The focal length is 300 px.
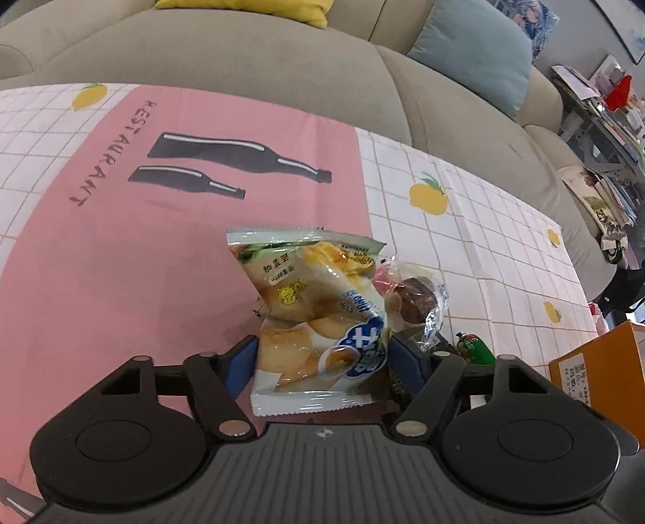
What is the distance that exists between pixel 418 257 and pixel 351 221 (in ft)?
0.230

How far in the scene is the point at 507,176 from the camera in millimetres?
486

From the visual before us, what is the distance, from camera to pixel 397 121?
1.423ft

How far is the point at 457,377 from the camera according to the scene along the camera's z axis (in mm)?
82

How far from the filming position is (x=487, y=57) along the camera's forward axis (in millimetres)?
689

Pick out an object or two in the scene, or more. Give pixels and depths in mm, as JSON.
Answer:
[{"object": "bread packet", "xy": [318, 318], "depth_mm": 142}]

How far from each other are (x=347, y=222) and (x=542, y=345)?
267mm

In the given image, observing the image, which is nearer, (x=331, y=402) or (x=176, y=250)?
(x=331, y=402)

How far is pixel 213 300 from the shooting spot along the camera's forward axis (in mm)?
180

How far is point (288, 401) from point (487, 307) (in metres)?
0.227

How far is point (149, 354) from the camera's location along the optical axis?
0.486 feet

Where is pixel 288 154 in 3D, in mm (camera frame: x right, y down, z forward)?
(-35, -114, 281)

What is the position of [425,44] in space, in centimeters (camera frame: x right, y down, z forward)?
(31.4, -69.8, 70.0)

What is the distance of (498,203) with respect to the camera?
1.324 feet

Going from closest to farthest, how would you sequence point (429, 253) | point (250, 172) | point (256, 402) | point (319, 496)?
point (319, 496) < point (256, 402) < point (250, 172) < point (429, 253)

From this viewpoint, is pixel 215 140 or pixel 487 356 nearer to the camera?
pixel 487 356

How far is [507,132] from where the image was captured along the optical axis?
2.091ft

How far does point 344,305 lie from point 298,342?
1.10 inches
